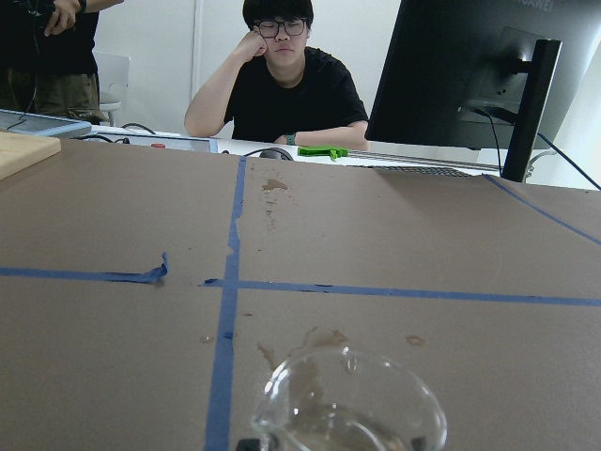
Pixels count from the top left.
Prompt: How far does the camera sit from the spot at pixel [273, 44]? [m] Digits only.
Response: 1.244

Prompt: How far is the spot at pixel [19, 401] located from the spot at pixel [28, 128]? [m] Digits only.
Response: 0.971

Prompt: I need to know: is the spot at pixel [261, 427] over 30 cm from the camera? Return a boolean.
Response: False

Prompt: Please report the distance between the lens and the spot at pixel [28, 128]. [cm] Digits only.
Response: 97.0

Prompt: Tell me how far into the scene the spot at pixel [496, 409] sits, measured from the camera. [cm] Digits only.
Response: 21.7

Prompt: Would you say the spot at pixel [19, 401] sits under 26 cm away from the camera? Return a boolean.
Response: True

